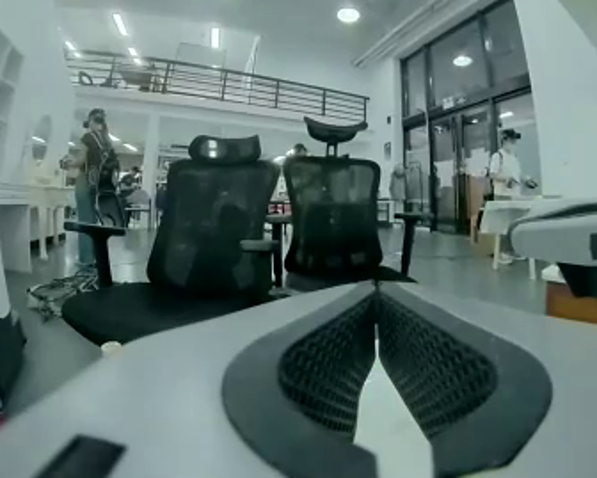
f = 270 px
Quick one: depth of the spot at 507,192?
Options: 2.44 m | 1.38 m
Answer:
2.44 m
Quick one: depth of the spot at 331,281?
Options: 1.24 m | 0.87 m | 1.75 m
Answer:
1.24 m
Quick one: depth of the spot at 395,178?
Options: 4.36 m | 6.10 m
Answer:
6.10 m
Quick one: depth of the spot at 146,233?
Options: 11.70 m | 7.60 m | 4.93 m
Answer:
4.93 m
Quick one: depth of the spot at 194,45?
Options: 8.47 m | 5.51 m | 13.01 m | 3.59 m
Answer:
5.51 m
